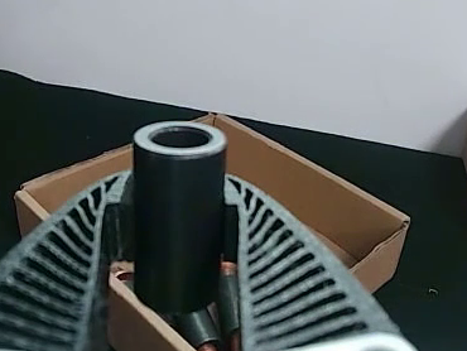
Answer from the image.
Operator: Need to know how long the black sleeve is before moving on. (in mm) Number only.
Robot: 41
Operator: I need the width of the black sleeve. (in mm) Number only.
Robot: 18
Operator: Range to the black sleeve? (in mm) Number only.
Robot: 114
